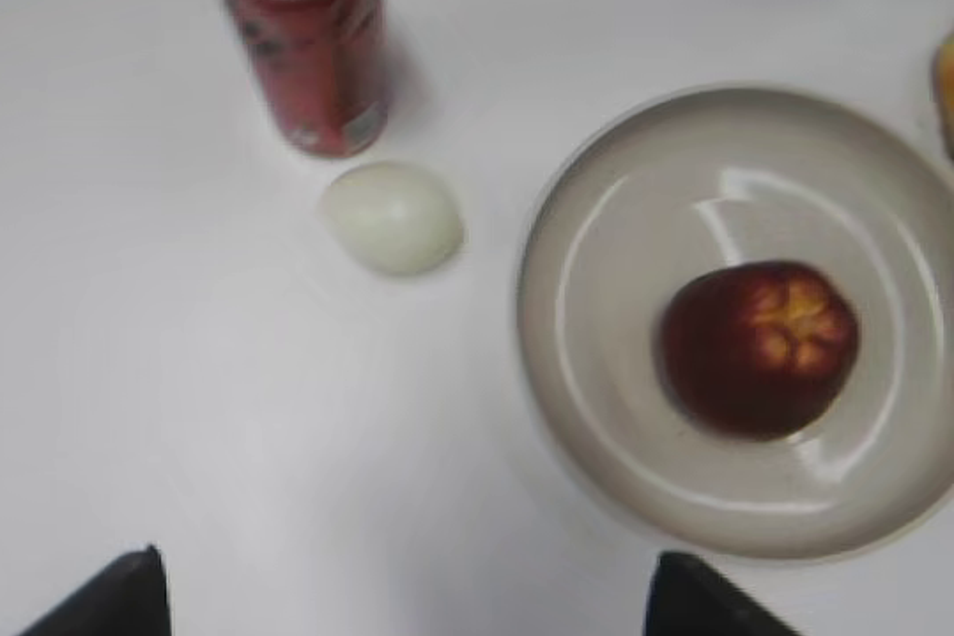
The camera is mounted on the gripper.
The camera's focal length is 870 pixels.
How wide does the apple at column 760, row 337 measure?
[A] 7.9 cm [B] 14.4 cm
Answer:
[A] 7.9 cm
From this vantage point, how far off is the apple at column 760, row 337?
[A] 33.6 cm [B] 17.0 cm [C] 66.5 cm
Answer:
[A] 33.6 cm
